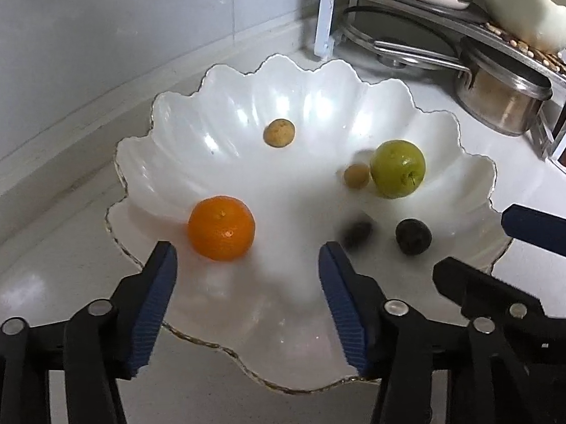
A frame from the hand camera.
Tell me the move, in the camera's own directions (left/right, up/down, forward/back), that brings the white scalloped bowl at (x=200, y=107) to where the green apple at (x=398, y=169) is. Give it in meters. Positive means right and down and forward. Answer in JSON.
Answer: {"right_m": 0.158, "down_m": 0.052, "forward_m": -0.036}
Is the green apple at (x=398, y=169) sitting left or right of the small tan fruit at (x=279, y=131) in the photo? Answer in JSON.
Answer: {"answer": "right"}
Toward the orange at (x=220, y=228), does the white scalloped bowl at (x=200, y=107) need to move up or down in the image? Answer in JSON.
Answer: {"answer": "down"}
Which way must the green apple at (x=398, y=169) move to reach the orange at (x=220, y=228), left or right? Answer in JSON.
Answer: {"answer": "left"}
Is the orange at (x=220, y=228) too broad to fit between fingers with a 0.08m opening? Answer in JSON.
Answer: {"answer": false}
